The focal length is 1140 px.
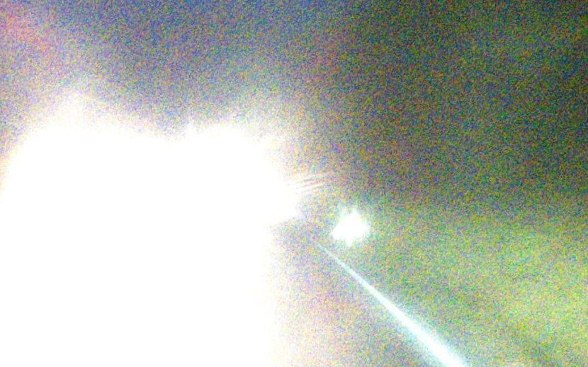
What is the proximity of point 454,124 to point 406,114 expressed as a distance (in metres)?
4.36

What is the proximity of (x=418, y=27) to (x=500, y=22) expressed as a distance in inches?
91.3

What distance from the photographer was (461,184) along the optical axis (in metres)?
30.5

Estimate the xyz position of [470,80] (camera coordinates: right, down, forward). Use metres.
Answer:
(5.42, -3.02, 35.10)

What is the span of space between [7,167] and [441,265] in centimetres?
1440

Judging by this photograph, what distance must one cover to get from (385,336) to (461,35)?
63.0 ft

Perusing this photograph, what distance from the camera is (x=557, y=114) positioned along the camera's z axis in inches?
947

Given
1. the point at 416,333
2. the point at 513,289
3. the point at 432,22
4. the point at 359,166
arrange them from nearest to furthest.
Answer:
the point at 416,333 → the point at 513,289 → the point at 432,22 → the point at 359,166

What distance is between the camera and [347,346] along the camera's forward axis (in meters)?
11.6

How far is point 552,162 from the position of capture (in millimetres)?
25227

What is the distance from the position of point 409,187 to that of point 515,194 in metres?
14.9

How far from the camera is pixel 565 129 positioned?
22901 millimetres

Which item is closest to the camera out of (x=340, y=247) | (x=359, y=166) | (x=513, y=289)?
(x=513, y=289)

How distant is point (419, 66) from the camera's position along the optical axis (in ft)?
169

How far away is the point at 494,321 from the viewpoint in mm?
13318

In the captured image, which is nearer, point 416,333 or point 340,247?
point 416,333

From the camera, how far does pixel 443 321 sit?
13.8 metres

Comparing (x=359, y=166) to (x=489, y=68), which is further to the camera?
(x=359, y=166)

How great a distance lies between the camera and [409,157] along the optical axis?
50087 millimetres

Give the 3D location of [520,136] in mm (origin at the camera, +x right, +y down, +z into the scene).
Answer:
(5227, -1048, 26296)

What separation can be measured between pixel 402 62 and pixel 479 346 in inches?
1614

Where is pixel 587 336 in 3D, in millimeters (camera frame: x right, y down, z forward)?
(3092, 1545, 11982)
